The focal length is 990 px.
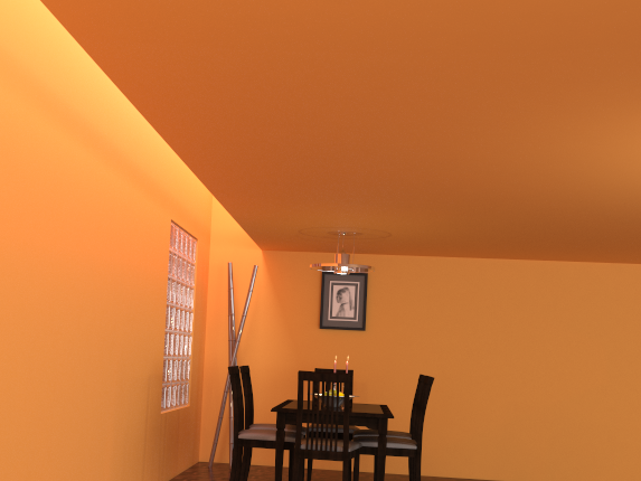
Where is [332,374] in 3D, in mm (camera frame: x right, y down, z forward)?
(66, 714, 5288)

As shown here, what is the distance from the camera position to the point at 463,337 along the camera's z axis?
308 inches

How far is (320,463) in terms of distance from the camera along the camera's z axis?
25.4ft

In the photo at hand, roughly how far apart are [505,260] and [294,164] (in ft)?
12.6

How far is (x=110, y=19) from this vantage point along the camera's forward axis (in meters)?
2.56

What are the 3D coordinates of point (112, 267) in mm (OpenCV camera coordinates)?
(-1031, 134, 4859)

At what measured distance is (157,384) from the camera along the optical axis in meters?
6.04

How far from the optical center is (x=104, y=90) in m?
4.63

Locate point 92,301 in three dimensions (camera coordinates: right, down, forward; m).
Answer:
(-1.05, 0.28, 4.50)

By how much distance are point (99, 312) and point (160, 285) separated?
4.69 feet

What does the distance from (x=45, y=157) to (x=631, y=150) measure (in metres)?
2.23

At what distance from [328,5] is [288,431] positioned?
4.01 m

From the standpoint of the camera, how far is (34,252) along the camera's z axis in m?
3.67

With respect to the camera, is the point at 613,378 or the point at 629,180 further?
the point at 613,378

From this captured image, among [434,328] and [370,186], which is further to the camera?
[434,328]

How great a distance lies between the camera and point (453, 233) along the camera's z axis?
647cm

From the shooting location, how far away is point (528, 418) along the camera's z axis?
25.3 feet

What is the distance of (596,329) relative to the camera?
25.6 feet

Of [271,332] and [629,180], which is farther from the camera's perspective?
[271,332]

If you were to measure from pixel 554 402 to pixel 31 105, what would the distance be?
5304mm

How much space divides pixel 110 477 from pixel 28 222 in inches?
72.0

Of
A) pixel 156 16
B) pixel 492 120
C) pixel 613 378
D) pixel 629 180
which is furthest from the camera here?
pixel 613 378

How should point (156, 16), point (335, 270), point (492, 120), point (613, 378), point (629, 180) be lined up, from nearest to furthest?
1. point (156, 16)
2. point (492, 120)
3. point (629, 180)
4. point (335, 270)
5. point (613, 378)
